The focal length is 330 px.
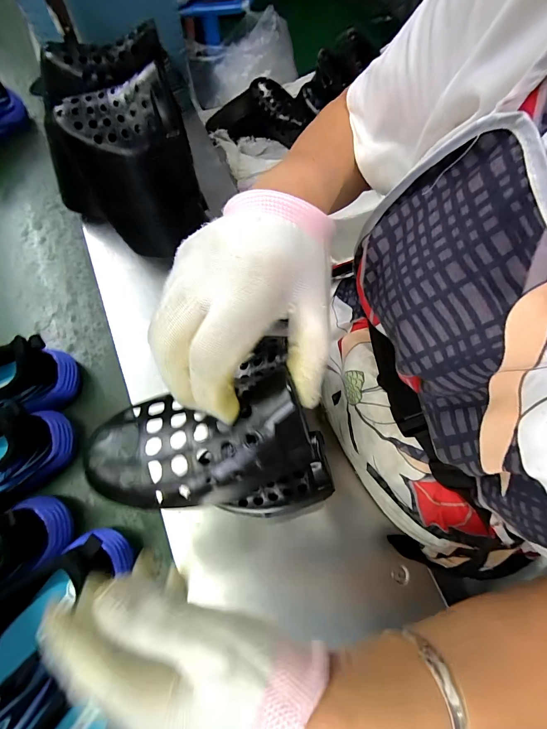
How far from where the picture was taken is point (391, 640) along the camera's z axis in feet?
0.663

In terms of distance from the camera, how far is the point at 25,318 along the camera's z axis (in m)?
0.452

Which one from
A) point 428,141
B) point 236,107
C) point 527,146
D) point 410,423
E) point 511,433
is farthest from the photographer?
point 236,107

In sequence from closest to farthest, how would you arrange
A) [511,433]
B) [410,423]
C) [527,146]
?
[527,146]
[511,433]
[410,423]

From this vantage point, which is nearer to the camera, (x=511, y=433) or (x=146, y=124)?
(x=511, y=433)

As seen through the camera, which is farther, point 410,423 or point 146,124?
point 146,124

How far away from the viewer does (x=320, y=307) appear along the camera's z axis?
0.176 m

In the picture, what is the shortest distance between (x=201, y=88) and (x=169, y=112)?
3.329 feet

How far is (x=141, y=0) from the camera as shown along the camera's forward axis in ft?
1.553

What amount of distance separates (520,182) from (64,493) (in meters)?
0.487

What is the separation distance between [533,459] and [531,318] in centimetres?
6.6

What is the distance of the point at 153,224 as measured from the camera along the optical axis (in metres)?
0.412

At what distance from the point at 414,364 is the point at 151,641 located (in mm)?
191

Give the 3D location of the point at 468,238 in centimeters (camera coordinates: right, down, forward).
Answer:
(9.5, -6.2, 16.2)

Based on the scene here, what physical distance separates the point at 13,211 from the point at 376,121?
1.825 ft

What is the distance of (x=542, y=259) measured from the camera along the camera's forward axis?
0.468 ft

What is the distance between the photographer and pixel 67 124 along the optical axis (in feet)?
1.039

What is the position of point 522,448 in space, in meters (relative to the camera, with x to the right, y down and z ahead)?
(0.123, 0.041, 0.164)

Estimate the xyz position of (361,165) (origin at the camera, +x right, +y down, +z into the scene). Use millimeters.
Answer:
(71, -163, 271)

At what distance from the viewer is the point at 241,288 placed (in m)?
0.143

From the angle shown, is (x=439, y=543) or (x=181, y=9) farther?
(x=181, y=9)

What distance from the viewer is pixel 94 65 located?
0.323m

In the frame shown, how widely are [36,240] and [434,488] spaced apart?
61.1 cm
